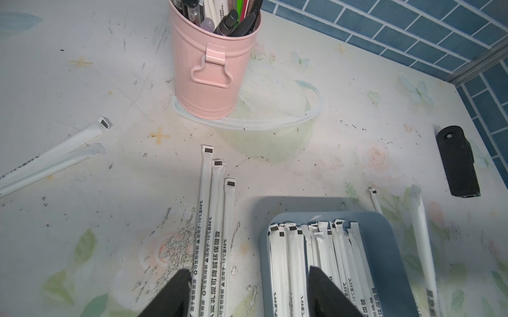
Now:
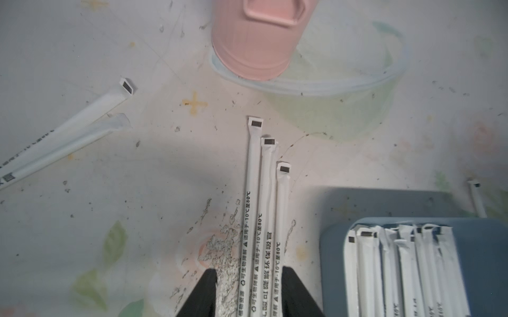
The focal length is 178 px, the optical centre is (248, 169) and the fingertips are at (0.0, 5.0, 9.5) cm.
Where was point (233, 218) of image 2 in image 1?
[188, 222]
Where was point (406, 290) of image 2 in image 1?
[323, 270]
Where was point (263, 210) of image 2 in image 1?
[212, 214]
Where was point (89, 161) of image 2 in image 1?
[67, 180]
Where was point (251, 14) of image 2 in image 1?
[197, 80]
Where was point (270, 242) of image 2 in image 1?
[218, 239]
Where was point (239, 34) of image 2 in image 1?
[192, 89]
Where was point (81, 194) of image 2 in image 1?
[57, 207]
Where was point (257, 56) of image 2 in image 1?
[206, 103]
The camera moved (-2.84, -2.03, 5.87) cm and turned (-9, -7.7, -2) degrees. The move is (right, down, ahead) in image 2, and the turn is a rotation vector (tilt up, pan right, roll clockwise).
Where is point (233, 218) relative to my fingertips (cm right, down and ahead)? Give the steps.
Match in image 1: (188, 222)
Lens distortion: small
Corrected for the turn = (188, 222) rotated by (9, 7.7, 2) degrees = (214, 190)
Disparity in y = 190 − 218 = -28 px
Pixels from centre = 190 − 169 = 21 px
Depth = (focal length × move down − pixels from centre × move ahead) / disparity = (178 × (-2.03) − 21 × 5.87) / (-28) = (-361.34 − 123.27) / (-28) = -484.61 / (-28) = 17.3 cm
Right of the camera ≈ -1.5 cm
Down from the camera ≈ 4.5 cm
Offset = (right, down, depth) − fingertips = (-1.5, 4.5, 17.3) − (0.0, 5.0, 9.5) = (-1.5, -0.5, 7.8) cm
Between the fingers? no
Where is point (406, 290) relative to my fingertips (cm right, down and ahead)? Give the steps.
Match in image 1: (323, 270)
Lens distortion: small
Corrected for the turn = (323, 270) rotated by (9, 7.7, 2) degrees = (343, 244)
Disparity in x = 343 − 406 = -63 px
Pixels from centre = 343 − 248 = 95 px
Depth = (focal length × move right − pixels from centre × move ahead) / disparity = (178 × (-2.84) − 95 × 5.87) / (-63) = (-505.52 − 557.65) / (-63) = -1063.17 / (-63) = 16.9 cm
Right of the camera ≈ 15.2 cm
Down from the camera ≈ 10.8 cm
Offset = (right, down, depth) − fingertips = (15.2, 10.8, 16.9) − (0.0, 5.0, 9.5) = (15.2, 5.8, 7.4) cm
Between the fingers? no
